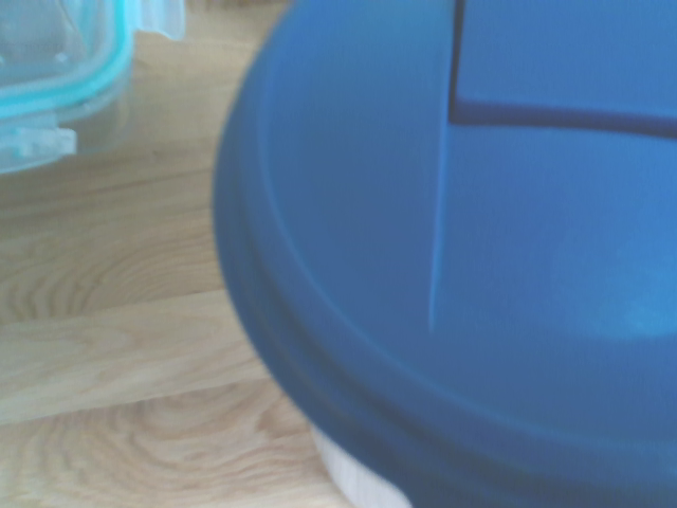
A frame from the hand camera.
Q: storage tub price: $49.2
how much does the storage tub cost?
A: $49.2
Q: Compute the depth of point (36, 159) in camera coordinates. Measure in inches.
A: around 12.8 inches
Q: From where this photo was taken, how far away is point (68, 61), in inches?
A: around 13.2 inches
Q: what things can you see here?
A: a big blue lid on a pale container, part of a clear container with teal trim, and a wooden surface.
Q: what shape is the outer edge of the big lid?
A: its outer edge is rounded, like a circle.
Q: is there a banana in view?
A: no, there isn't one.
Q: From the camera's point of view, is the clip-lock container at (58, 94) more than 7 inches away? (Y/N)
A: Y
